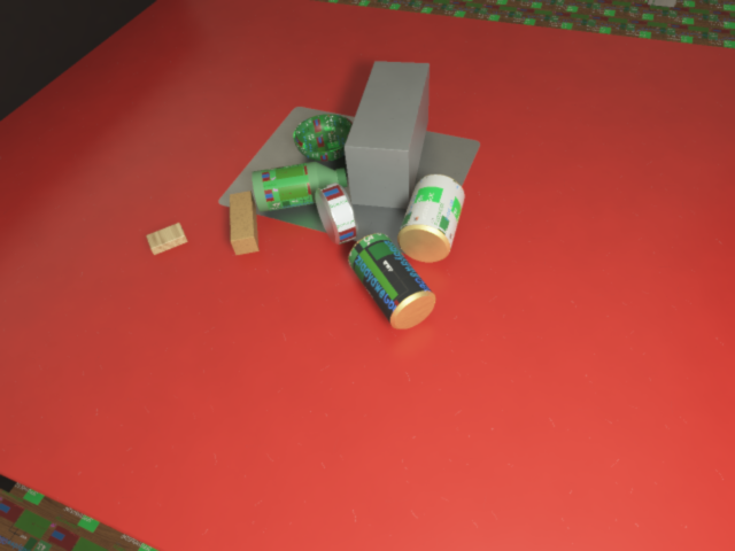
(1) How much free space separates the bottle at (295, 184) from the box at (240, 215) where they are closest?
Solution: 0.8 cm
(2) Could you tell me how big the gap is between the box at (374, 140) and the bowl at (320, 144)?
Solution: 1.9 cm
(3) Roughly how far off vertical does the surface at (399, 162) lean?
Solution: 0°
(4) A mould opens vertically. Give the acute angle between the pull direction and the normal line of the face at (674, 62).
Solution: 0°
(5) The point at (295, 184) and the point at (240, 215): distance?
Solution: 9.4 cm
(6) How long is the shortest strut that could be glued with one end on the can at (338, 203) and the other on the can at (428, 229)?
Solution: 5.8 cm
